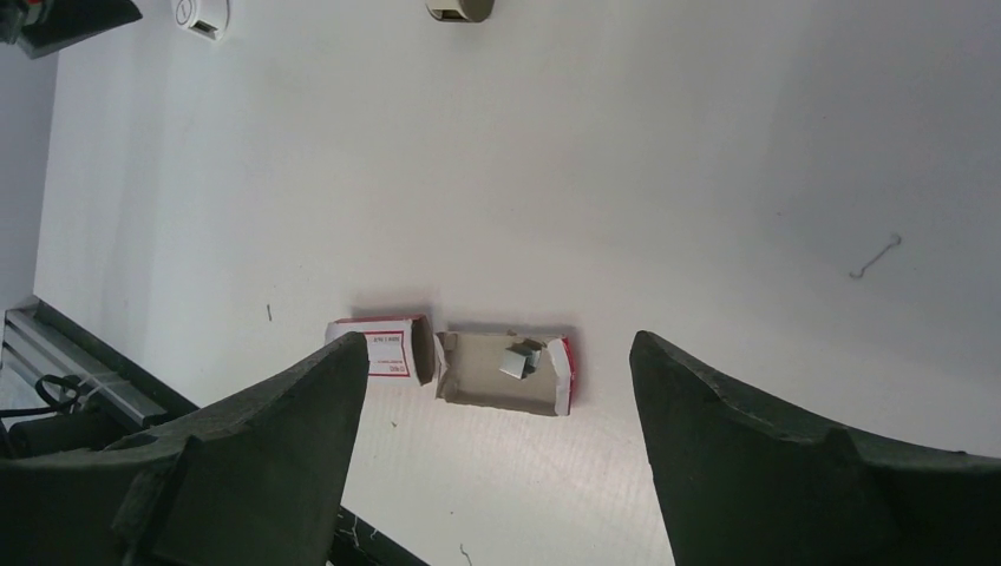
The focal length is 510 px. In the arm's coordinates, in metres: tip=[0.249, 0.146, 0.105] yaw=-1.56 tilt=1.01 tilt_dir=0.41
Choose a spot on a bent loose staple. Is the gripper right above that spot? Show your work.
Bent loose staple: at (876, 255)
Spot straight below the gripper: (615, 320)
Gap right in the picture ≈ 0.099 m
Gap up in the picture ≈ 0.027 m
Picture right, in the arm's axes = (cos(yaw), sin(yaw)) = (cos(-1.56), sin(-1.56)) = (0.011, -1.000)
Picture up, in the arm's axes = (-sin(yaw), cos(yaw)) = (1.000, 0.011)
Move = gap right × picture right + gap up × picture up = 0.099 × (0.011, -1.000) + 0.027 × (1.000, 0.011) = (0.028, -0.099) m
Goal = tip + move = (0.249, 0.146) + (0.028, -0.099) = (0.277, 0.047) m
Length of the move = √(0.028² + (-0.099)²) = 0.103 m
Lined up (within 0.02 m)? 0.103 ≥ 0.02, so no
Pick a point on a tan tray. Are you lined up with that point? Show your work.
Tan tray: at (484, 382)
Spot straight below the gripper: (615, 320)
Gap right in the picture ≈ -0.070 m
Gap up in the picture ≈ -0.035 m
Picture right, in the arm's axes = (cos(yaw), sin(yaw)) = (cos(-1.56), sin(-1.56)) = (0.011, -1.000)
Picture up, in the arm's axes = (-sin(yaw), cos(yaw)) = (1.000, 0.011)
Move = gap right × picture right + gap up × picture up = -0.070 × (0.011, -1.000) + (-0.035) × (1.000, 0.011) = (-0.036, 0.070) m
Goal = tip + move = (0.249, 0.146) + (-0.036, 0.070) = (0.213, 0.216) m
Length of the move = √((-0.036)² + 0.070²) = 0.079 m
Lined up (within 0.02 m)? 0.079 ≥ 0.02, so no
